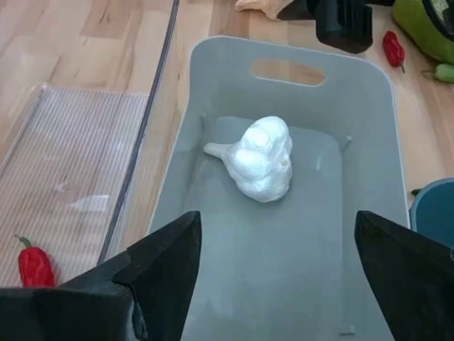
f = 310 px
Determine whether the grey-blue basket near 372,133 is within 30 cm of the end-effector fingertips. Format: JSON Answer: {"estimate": true}
